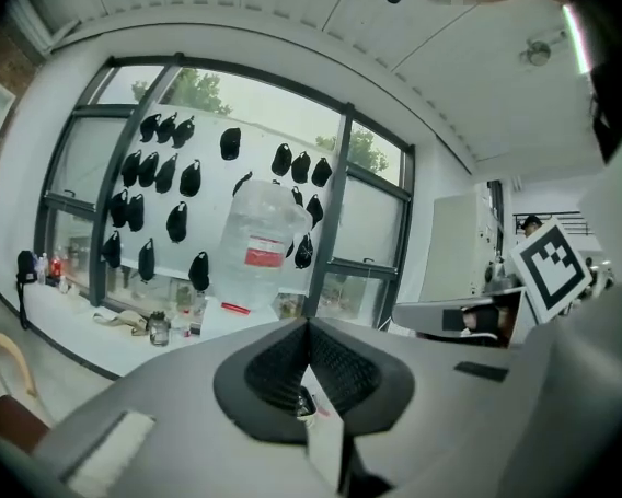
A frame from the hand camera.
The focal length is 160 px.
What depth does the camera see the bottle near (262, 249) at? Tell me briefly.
The bottle near (262, 249) is at a depth of 21.7 in.
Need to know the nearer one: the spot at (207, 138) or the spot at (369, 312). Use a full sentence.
Comparing the spot at (207, 138) and the spot at (369, 312), the smaller distance from the camera belongs to the spot at (207, 138).
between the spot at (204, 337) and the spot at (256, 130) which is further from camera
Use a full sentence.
Of the pair the spot at (204, 337) and the spot at (256, 130), the one farther out is the spot at (256, 130).
